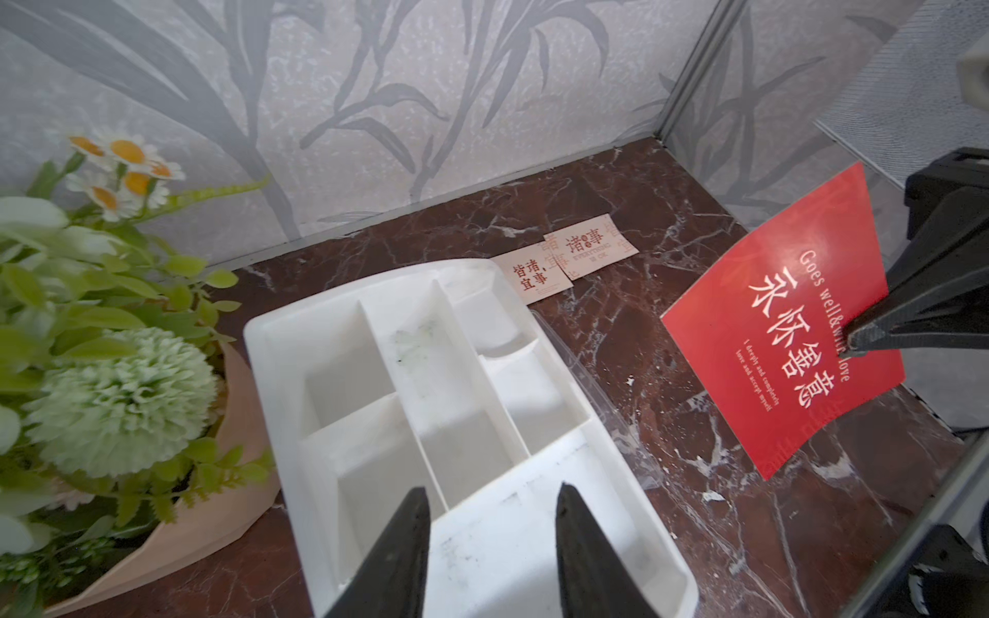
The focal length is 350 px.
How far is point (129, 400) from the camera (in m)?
0.16
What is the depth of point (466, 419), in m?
0.24
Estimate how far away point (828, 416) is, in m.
0.20
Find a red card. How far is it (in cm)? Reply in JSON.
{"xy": [757, 323], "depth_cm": 16.5}
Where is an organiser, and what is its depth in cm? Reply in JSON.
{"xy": [417, 384], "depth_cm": 24.5}
